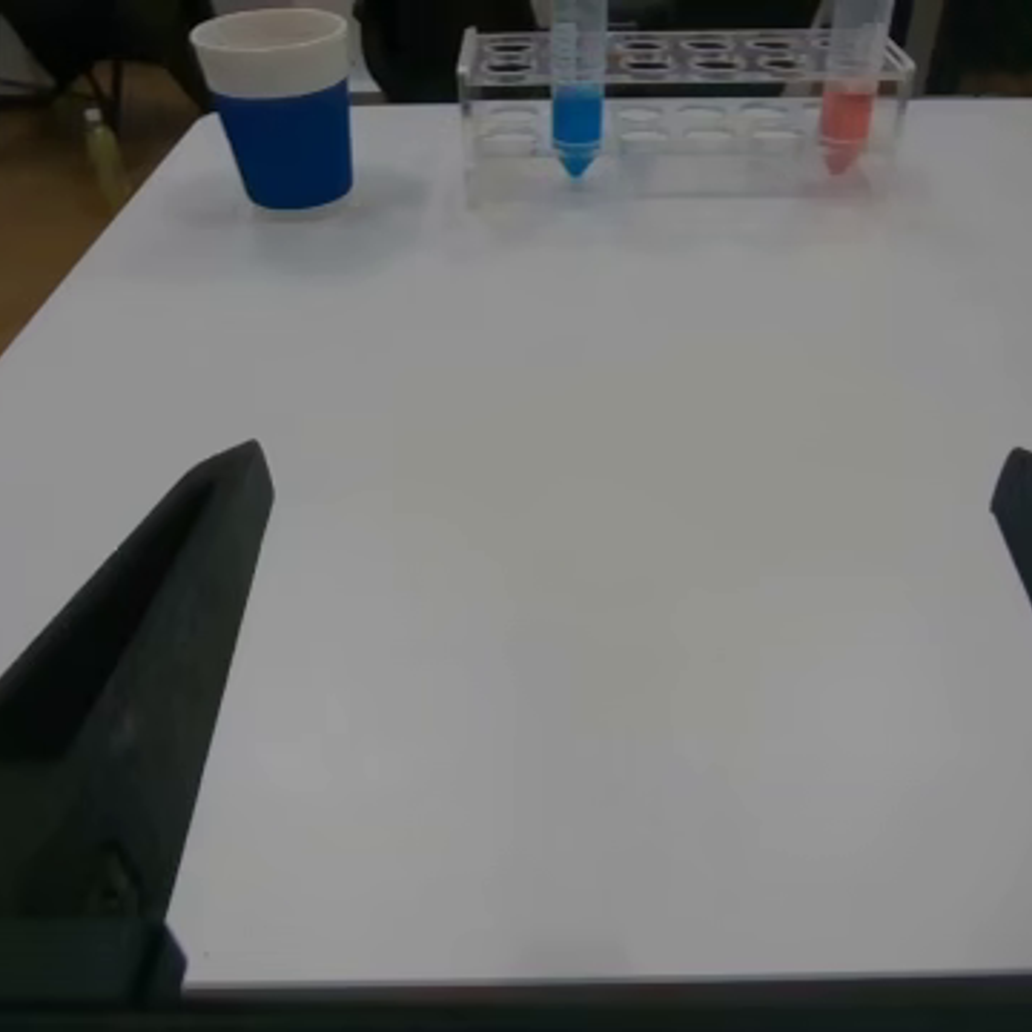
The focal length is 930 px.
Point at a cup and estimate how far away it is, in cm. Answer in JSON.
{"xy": [273, 53], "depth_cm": 43.8}
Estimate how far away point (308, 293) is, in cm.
44.7
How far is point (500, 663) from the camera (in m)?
0.276
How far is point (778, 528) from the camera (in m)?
0.319
